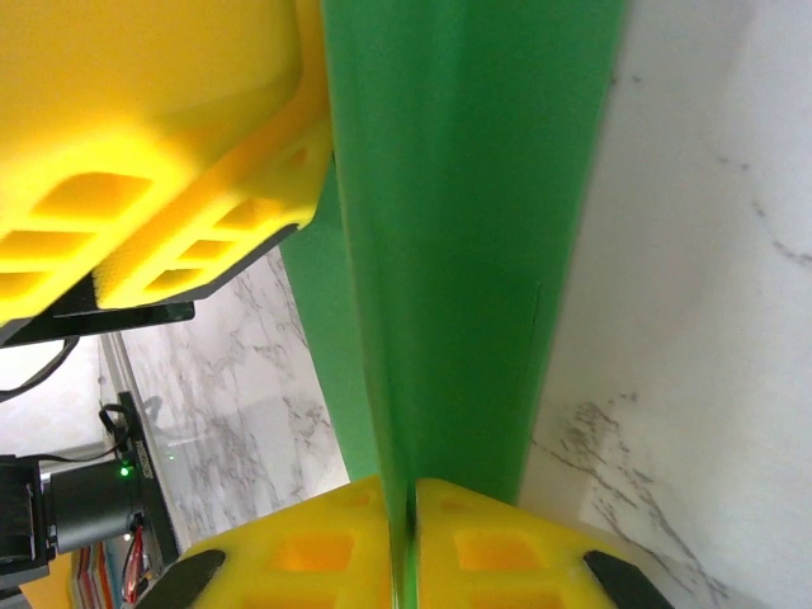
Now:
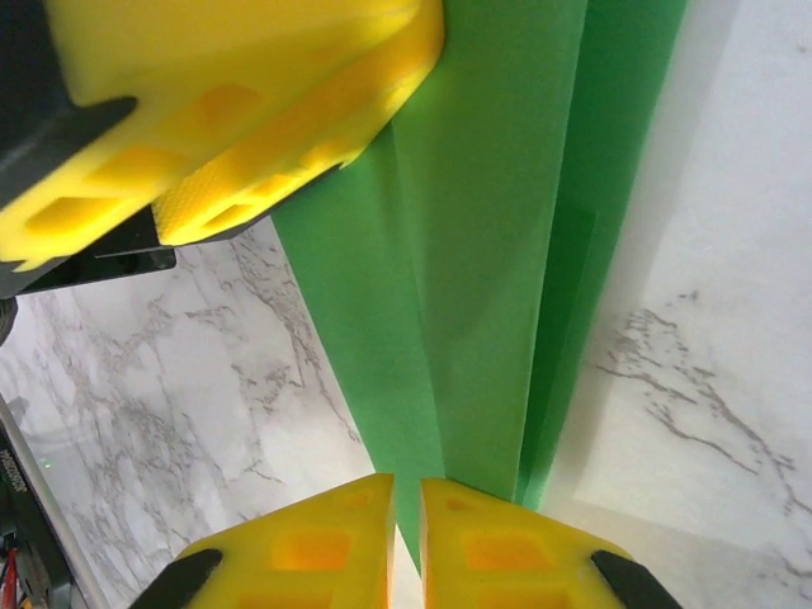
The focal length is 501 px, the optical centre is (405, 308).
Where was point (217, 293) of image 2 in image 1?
[274, 333]
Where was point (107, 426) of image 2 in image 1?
[202, 434]
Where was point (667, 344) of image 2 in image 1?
[611, 442]
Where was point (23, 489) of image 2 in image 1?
[150, 476]
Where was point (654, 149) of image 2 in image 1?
[597, 245]
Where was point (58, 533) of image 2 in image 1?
[171, 519]
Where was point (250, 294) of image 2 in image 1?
[296, 338]
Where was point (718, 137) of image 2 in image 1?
[652, 240]
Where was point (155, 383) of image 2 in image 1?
[233, 404]
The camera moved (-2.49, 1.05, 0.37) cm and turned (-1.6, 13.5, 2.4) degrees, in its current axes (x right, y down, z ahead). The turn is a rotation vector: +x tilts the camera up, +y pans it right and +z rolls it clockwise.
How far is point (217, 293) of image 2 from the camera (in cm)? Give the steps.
In image 1: (274, 333)
Lens distortion: small
With the camera's turn undone = (274, 333) rotated by (1.6, -13.5, -2.4) degrees = (138, 329)
Parallax in x = 138 - 217 = -79 px
Pixels from centre = 138 - 405 = -267 px
Depth = (focal length · move right - pixels from centre · move ahead) / parallax = (501 · (-2.49) - (-267) · 0.37) / (-79) = (-1247.49 - (-98.79)) / (-79) = -1148.7 / (-79) = 14.5 cm
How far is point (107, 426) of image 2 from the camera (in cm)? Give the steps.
In image 1: (202, 434)
Lens distortion: small
With the camera's turn undone = (202, 434) rotated by (1.6, -13.5, -2.4) degrees = (56, 447)
Parallax in x = 56 - 107 = -51 px
Pixels from centre = 56 - 405 = -349 px
Depth = (focal length · move right - pixels from centre · move ahead) / parallax = (501 · (-2.49) - (-349) · 0.37) / (-51) = (-1247.49 - (-129.13)) / (-51) = -1118.36 / (-51) = 21.9 cm
